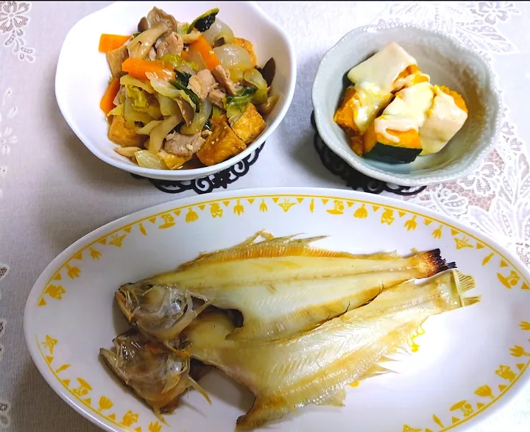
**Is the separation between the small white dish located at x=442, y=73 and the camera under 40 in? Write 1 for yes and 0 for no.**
1

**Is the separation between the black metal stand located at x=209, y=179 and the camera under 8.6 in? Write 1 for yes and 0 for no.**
0

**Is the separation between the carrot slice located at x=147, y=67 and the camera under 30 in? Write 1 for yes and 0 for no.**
1

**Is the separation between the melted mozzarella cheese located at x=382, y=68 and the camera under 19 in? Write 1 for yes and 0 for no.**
1

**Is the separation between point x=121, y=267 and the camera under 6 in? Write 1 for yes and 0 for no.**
0

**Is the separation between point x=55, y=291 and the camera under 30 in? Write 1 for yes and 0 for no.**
1

